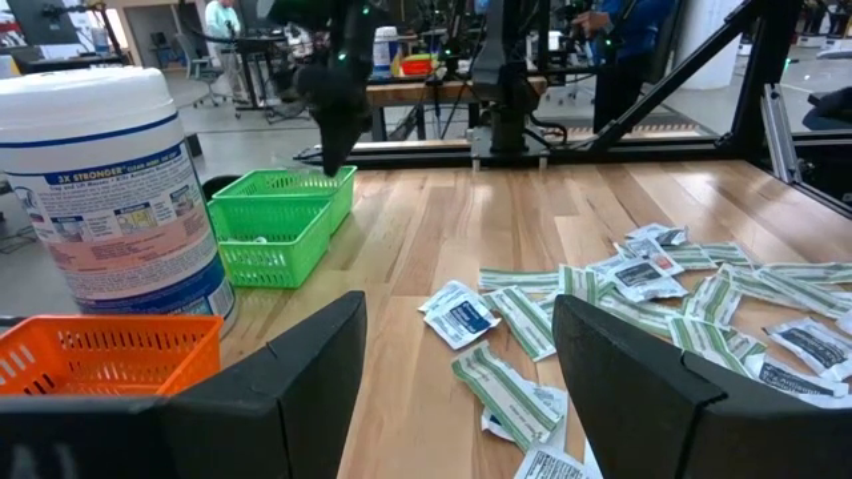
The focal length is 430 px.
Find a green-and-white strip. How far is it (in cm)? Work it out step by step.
Location: (498, 386)
Opposite edges: (463, 354), (547, 438)
Size in pixels = √((547 - 463)² + (438 - 354)²) = 119 px
Actual size ≈ 8.5 cm
Depth = focal length · actual size / size in pixels = 430 · 8.5 / 119 = 30.7 cm
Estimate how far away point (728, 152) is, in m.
0.698
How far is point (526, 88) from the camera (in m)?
0.676
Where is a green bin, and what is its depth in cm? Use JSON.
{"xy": [285, 221], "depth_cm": 52.1}
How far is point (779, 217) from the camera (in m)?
0.507
